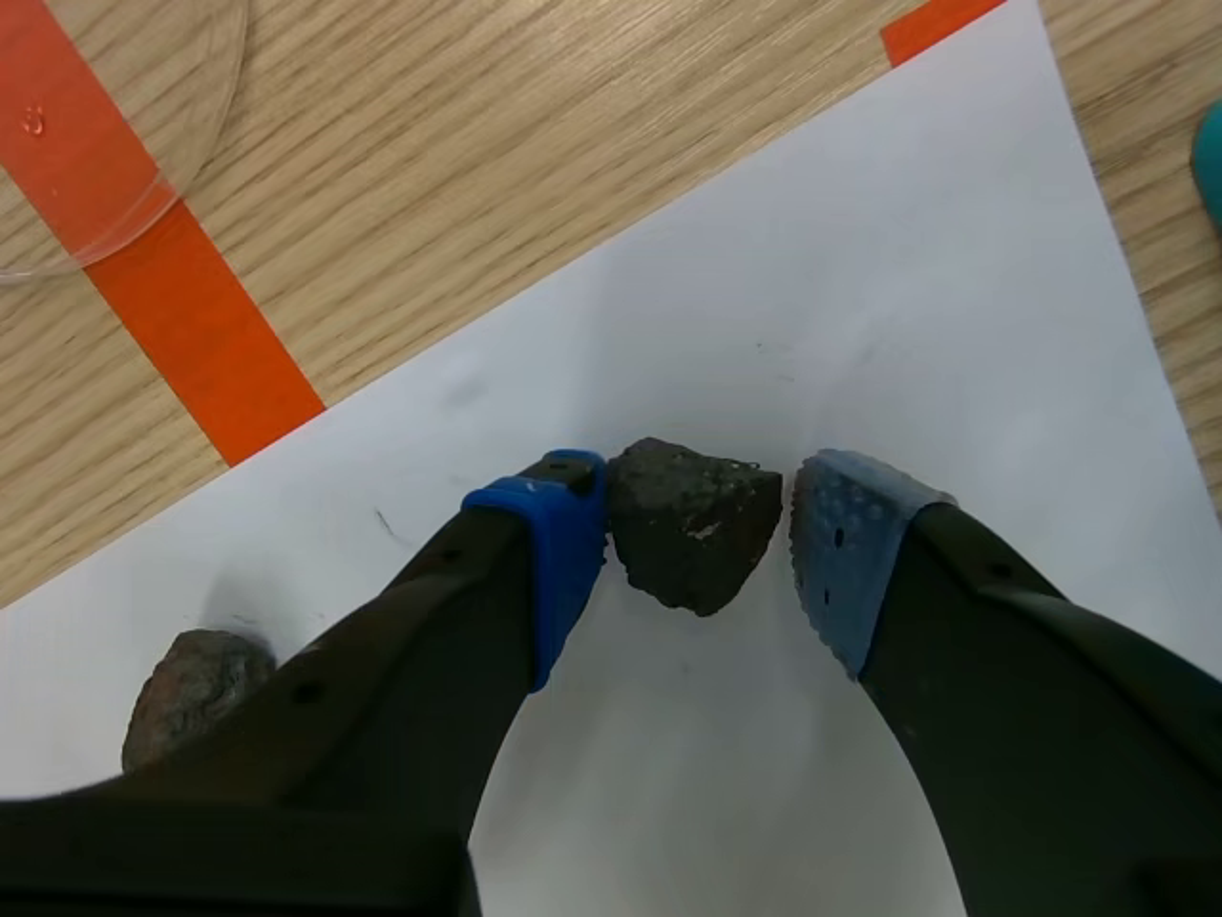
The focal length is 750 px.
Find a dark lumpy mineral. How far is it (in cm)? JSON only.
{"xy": [694, 516], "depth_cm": 11.7}
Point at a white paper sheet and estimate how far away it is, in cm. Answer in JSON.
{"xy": [902, 287], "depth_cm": 10.9}
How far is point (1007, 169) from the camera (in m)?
0.104
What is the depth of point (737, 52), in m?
0.100
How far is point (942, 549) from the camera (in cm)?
9.5
